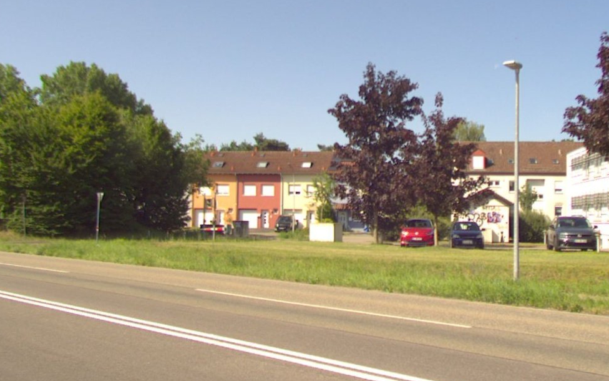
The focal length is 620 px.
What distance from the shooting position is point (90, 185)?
138ft

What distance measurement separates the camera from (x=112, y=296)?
1156 cm

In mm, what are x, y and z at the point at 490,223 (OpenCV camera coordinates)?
(12852, 2233, 42222)

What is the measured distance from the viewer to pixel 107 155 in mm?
42681

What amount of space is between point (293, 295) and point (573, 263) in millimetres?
11909

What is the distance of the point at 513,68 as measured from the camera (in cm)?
1510

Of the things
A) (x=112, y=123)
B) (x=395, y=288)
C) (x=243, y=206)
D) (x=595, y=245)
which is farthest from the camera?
(x=243, y=206)

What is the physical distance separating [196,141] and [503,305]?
47.5m

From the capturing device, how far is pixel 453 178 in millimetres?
28713

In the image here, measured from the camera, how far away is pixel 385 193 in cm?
3287

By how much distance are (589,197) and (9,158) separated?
38618 millimetres

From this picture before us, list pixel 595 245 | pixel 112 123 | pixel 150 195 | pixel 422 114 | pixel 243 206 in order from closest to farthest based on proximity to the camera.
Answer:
pixel 595 245 → pixel 422 114 → pixel 112 123 → pixel 150 195 → pixel 243 206

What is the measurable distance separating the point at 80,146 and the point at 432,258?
26.3 meters

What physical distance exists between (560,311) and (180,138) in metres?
46.6

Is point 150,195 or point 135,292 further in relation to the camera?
point 150,195

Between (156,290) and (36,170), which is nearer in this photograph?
(156,290)

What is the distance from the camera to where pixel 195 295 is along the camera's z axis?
39.6 feet

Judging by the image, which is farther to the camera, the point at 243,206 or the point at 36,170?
the point at 243,206

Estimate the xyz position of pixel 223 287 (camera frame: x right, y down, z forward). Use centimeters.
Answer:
(-175, 208, 1382)

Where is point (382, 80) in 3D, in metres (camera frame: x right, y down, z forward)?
(4.41, -6.00, 34.67)

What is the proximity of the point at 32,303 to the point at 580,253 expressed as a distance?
70.6 feet

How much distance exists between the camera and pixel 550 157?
2851 inches

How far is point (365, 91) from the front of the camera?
33.4 m
